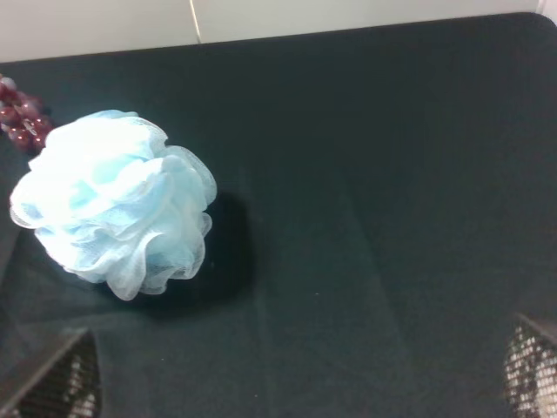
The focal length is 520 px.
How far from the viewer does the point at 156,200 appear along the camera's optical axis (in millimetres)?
349

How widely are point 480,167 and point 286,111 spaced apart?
0.626 feet

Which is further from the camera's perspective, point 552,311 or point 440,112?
point 440,112

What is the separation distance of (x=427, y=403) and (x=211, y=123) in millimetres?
326

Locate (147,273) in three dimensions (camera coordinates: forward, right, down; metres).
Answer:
(0.377, -0.093, 0.044)

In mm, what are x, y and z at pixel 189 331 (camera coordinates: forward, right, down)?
(378, -63, 85)

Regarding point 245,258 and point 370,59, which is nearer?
point 245,258

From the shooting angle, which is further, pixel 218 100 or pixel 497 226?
pixel 218 100

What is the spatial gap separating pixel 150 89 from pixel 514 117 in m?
0.368

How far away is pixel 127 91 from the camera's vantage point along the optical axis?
0.569 m

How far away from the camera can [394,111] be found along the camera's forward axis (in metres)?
0.513

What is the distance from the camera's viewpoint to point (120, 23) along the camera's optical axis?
1.934 ft

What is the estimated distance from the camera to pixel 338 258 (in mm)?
407

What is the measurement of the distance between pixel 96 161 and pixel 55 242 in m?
0.062

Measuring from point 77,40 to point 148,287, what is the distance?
354 millimetres

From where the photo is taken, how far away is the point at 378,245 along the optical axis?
41.1 centimetres

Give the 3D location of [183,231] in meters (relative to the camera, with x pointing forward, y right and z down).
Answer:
(0.367, -0.065, 0.013)

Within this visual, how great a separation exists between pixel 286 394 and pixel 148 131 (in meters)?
0.198

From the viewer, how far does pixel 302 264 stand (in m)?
0.406

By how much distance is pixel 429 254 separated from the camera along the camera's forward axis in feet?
1.318

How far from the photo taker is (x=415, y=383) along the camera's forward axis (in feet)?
1.113
